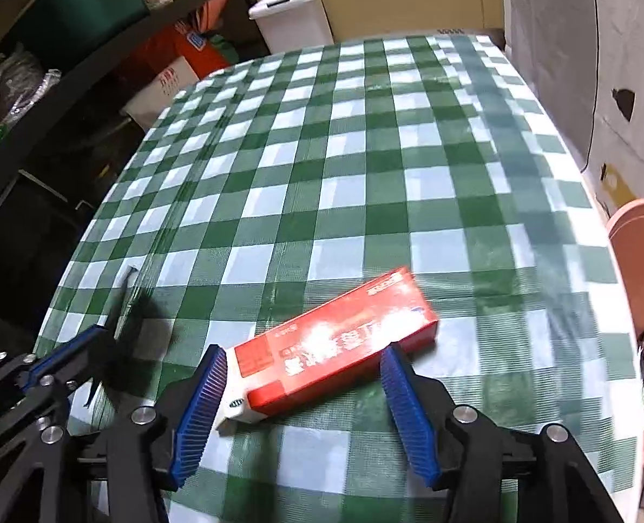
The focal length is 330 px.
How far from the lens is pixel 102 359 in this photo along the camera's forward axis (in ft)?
0.473

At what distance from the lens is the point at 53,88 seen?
258 millimetres

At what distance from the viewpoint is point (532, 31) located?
57.6 centimetres

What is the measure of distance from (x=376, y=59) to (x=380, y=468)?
412 mm

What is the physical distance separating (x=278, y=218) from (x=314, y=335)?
4.32 inches

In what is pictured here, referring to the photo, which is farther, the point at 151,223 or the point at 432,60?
the point at 432,60

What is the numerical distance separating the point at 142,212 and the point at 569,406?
1.188 ft

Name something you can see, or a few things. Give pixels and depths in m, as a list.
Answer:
- red box [336,343]: 0.142 m
- bench [357,176]: 0.235 m

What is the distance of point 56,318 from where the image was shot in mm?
241

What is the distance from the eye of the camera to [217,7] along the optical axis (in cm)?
68.7

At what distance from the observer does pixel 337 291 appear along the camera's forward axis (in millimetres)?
186

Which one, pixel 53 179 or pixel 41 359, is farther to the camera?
pixel 53 179

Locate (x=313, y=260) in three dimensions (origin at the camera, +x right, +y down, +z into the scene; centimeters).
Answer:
(-0.5, 0.0, 20.2)

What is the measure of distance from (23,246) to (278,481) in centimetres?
49.5

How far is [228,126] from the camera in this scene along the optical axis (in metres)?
0.338

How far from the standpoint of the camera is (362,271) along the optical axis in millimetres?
189

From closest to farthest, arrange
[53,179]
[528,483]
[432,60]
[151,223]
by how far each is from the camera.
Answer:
1. [528,483]
2. [151,223]
3. [432,60]
4. [53,179]

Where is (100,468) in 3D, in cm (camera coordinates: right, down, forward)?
(-5.5, 5.2, 5.8)
